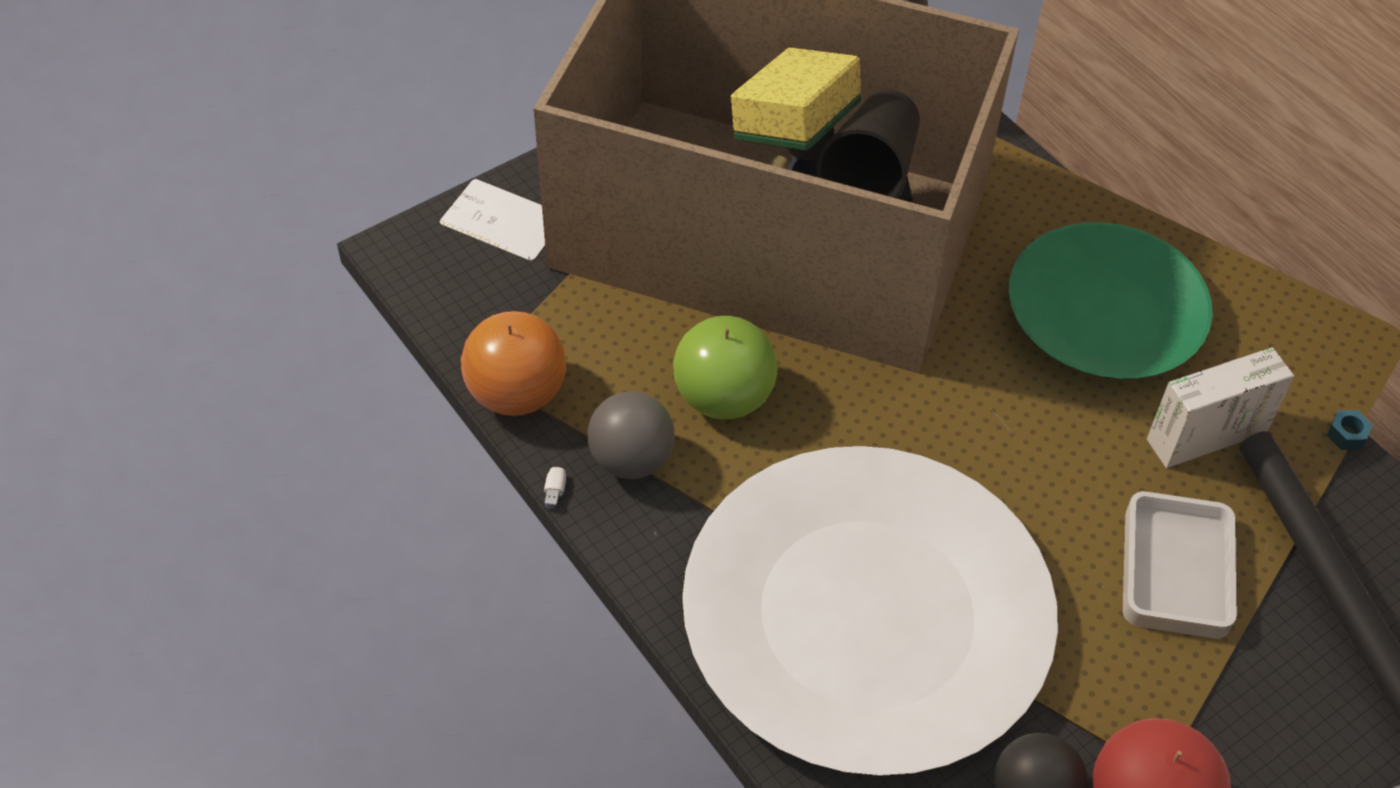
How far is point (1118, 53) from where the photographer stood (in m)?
1.717

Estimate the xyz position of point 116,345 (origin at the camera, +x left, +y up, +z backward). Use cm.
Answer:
(75.5, 6.3, -226.1)

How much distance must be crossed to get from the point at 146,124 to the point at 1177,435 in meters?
1.751

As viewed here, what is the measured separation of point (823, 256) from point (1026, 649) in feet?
1.007

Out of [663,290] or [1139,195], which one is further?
[1139,195]

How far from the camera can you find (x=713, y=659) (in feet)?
3.734

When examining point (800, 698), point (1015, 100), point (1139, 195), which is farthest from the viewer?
point (1015, 100)

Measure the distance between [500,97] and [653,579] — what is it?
4.859ft

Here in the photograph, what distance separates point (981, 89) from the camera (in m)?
1.326

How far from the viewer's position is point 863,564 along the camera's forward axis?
3.930 ft

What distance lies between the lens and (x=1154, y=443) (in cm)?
125.9

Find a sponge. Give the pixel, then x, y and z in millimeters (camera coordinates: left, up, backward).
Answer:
(796, 98), at (-68, 208, -1229)

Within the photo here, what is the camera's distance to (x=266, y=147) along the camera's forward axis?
247.6 cm

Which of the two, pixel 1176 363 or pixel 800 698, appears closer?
pixel 800 698

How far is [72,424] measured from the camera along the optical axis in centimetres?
218.6

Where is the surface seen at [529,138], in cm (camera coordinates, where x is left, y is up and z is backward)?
(24.3, 36.5, -249.5)

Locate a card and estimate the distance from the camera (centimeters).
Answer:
(498,219), 138.8 centimeters

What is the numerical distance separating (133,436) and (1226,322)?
1.396 metres

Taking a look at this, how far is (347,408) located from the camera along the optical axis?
220.8 cm
